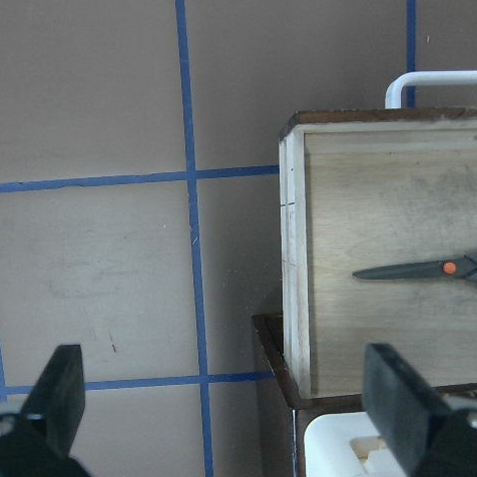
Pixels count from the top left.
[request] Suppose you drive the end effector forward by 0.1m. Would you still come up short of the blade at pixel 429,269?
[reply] yep
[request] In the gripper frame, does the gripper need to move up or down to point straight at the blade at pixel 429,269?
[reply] down
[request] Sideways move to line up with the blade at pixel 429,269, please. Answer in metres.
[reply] right 0.188m
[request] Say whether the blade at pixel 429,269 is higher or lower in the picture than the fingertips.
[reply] higher
